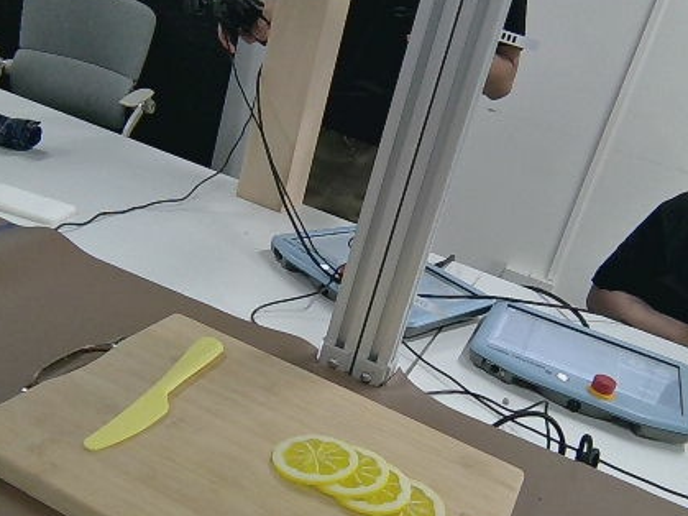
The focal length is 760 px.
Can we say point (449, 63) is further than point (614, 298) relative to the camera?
No

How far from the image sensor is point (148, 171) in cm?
140.0

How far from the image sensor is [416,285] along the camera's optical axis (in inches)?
24.83

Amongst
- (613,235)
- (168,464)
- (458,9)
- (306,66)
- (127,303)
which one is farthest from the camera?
(613,235)

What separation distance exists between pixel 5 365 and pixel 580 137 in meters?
2.14

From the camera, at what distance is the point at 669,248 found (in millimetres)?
1509

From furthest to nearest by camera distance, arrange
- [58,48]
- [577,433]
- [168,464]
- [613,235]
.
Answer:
[58,48]
[613,235]
[577,433]
[168,464]

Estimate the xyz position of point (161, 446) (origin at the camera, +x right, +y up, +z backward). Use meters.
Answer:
(-0.121, -0.125, -0.504)

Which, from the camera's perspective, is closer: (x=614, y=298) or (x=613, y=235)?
(x=614, y=298)

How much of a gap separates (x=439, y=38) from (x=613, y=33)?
1.95 meters

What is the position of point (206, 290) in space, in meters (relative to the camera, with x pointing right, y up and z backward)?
(-0.182, -0.043, -1.006)

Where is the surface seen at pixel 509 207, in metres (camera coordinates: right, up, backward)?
(0.556, 0.167, -2.542)

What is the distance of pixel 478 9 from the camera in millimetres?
553

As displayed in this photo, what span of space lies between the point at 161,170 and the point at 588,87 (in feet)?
4.86

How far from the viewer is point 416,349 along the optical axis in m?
1.00

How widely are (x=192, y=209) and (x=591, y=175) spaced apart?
1546 mm

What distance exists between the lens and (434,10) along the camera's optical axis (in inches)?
22.20

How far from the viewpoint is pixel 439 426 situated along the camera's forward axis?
632 mm

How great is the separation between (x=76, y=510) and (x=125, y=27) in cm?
238.7

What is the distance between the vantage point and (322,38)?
1281 mm

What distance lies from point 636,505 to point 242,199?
937 mm

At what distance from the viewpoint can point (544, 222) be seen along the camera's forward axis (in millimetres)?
2518

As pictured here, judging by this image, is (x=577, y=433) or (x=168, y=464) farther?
(x=577, y=433)
